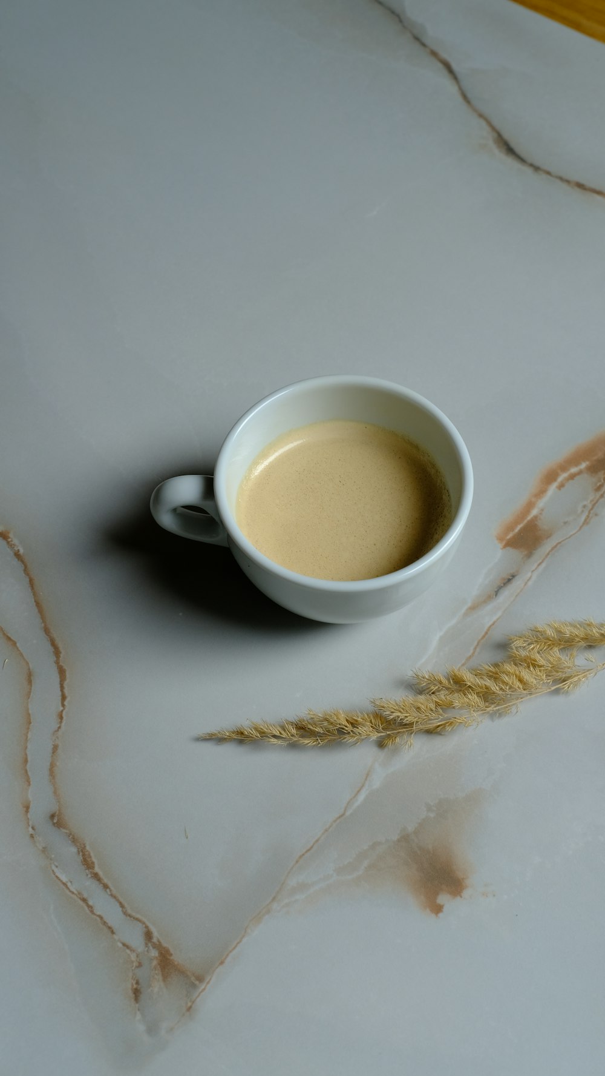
Give me the width of the cup rim near (354, 582), please.
[A] 0.09 metres
[B] 0.06 metres
Answer: A
How wide is the white ceramic cup near (299, 415), so I know how far to open the claw?
[A] 0.06 metres
[B] 0.04 metres
[C] 0.09 metres
Answer: C
